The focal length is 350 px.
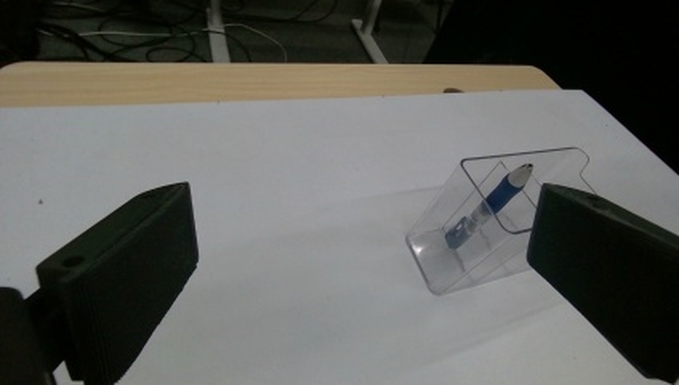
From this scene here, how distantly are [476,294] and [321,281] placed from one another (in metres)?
0.135

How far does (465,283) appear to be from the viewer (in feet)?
0.896

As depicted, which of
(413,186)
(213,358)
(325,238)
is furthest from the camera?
(413,186)

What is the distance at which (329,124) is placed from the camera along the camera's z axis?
38.4 centimetres

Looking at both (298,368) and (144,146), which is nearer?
(298,368)

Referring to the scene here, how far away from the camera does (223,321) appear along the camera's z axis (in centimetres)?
23.6

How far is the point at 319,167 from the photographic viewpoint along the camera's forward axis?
13.47 inches

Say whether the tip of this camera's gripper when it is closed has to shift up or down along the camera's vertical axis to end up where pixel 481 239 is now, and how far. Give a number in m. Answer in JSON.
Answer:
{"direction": "down", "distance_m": 0.023}

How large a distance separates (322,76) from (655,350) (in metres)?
0.451

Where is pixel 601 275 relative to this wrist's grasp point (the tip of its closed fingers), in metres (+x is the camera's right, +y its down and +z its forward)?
(0.049, 0.011, -0.036)

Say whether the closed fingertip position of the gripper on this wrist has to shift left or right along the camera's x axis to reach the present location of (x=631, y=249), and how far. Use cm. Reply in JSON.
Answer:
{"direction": "right", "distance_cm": 5.0}

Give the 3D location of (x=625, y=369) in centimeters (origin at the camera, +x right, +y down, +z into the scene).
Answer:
(23.8, 14.7, 28.7)

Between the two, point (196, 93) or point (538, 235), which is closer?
point (538, 235)

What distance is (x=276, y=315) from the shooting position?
247 mm

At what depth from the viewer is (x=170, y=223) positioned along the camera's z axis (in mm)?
76

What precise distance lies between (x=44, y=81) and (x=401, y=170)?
375 mm

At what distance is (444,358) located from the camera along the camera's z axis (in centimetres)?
25.7

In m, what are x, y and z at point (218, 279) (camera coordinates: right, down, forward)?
(-0.088, 0.063, 0.252)

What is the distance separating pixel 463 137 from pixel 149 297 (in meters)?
0.414

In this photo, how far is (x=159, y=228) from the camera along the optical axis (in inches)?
2.86

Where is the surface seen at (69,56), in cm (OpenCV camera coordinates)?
(-96.9, -48.6, 123.6)

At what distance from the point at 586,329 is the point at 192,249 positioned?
34.8cm

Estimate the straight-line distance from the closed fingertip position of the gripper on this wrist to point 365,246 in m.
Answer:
0.191

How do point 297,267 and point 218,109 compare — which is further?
point 218,109

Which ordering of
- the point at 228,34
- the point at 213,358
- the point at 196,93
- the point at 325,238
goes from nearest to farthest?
1. the point at 213,358
2. the point at 325,238
3. the point at 196,93
4. the point at 228,34

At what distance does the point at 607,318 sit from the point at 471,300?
0.231m

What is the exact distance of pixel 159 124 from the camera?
0.328 meters
